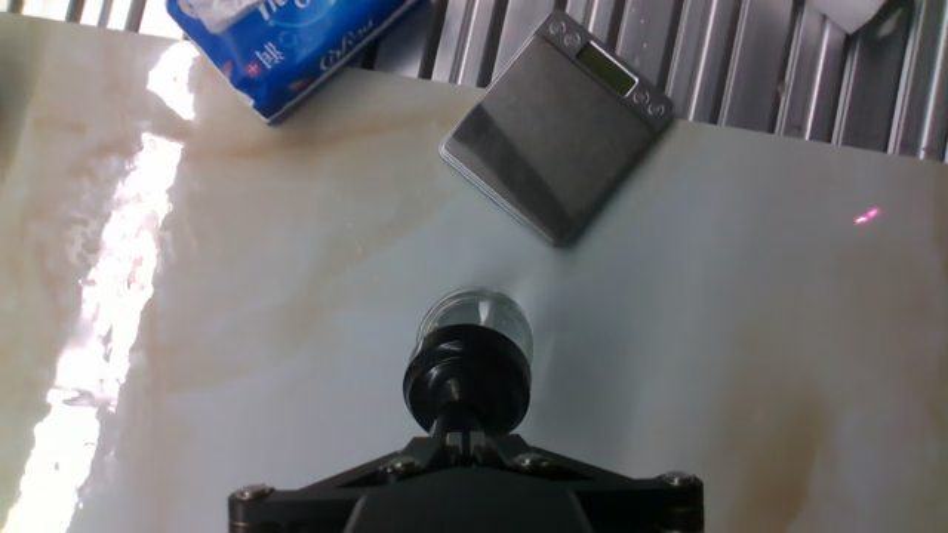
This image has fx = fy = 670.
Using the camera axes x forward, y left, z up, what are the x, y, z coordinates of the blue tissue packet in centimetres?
41.0, 11.3, 13.5

